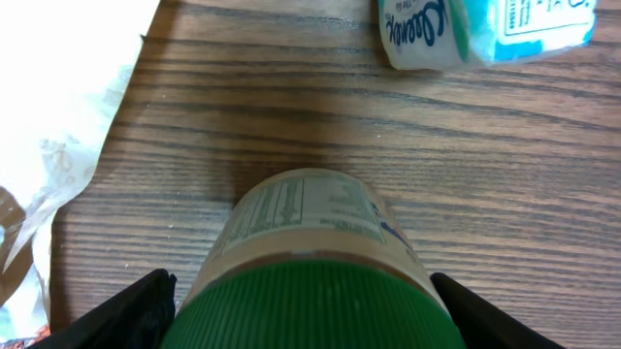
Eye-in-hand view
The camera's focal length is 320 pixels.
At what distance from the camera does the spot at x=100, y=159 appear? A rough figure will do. around 12 centimetres
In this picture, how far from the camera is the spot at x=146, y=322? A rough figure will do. around 8 centimetres
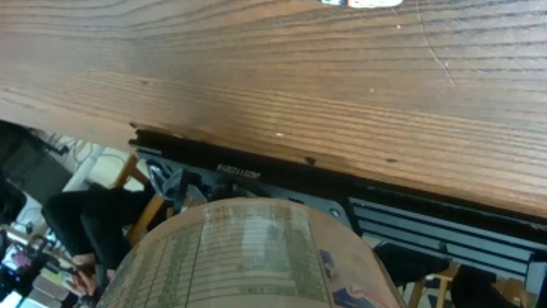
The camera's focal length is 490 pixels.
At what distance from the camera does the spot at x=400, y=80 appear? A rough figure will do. around 27 centimetres
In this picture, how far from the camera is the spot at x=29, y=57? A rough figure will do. around 50 centimetres
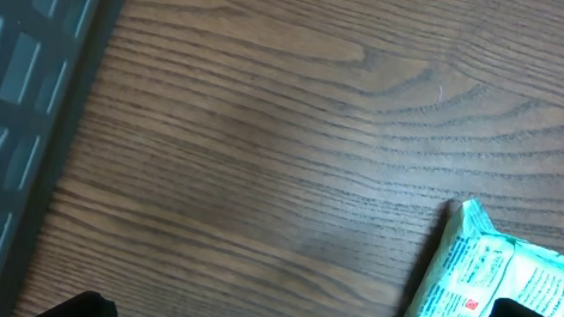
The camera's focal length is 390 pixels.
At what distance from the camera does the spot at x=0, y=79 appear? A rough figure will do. around 15 centimetres
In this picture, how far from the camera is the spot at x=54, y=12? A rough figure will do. around 17 centimetres
